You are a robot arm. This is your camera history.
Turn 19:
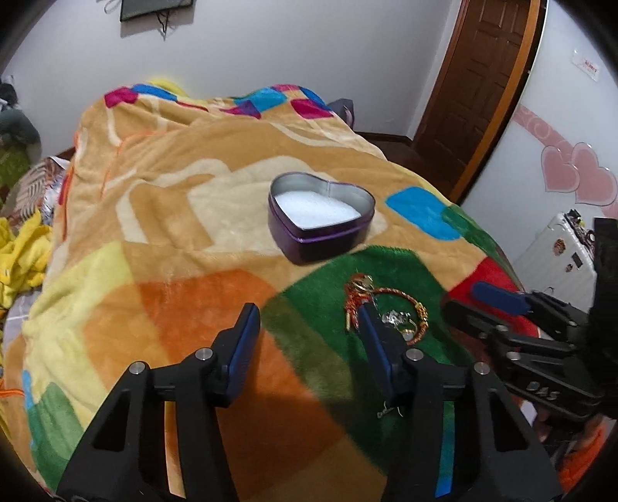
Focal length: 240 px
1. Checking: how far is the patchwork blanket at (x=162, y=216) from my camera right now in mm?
196 mm
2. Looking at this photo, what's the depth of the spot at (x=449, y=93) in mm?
1383 mm
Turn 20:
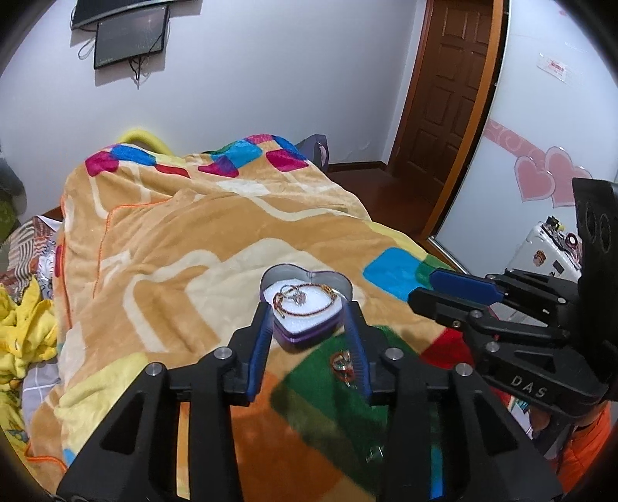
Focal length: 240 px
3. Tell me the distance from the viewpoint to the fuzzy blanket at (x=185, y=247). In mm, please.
289 mm
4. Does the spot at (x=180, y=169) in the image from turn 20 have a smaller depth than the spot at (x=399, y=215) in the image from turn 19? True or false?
false
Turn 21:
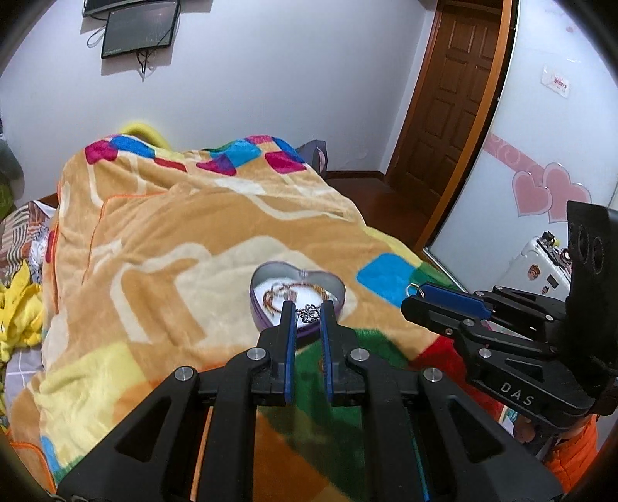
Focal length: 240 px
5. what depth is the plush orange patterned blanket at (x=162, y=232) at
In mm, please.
279 mm
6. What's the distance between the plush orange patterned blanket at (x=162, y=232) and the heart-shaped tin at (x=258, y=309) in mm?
183 mm
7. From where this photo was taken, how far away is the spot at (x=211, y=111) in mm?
1126 mm
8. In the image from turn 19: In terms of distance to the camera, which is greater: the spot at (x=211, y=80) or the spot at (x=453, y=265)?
the spot at (x=211, y=80)
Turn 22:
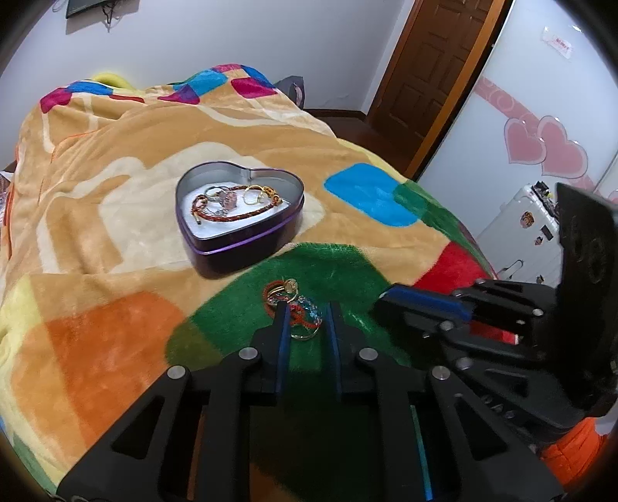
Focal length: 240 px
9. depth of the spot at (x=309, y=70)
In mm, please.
1346 mm
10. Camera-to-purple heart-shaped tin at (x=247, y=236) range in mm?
140 mm
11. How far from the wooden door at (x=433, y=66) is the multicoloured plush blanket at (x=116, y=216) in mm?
2007 mm
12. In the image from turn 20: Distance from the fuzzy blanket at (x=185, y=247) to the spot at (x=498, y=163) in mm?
1225 mm
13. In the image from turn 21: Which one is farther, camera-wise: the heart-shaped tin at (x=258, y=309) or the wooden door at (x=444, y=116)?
the wooden door
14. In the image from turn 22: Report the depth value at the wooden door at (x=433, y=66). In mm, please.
1188 mm
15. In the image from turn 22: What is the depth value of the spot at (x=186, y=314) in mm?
126 mm
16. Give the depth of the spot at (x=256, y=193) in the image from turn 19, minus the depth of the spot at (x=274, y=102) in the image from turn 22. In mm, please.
-292 mm
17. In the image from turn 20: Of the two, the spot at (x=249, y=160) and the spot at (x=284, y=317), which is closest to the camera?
the spot at (x=284, y=317)
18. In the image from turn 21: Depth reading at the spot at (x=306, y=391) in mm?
181 mm
